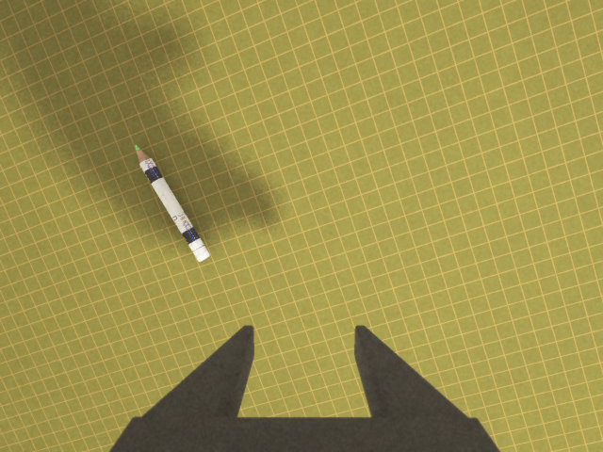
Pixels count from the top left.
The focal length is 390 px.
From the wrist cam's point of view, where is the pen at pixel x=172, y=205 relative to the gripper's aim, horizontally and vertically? left 10.5 cm, up 3.9 cm
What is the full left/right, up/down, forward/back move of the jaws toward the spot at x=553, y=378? right 20.0 cm, down 9.7 cm, forward 14.4 cm
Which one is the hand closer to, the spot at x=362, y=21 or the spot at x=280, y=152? the spot at x=280, y=152
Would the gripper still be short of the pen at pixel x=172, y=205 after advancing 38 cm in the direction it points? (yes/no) no
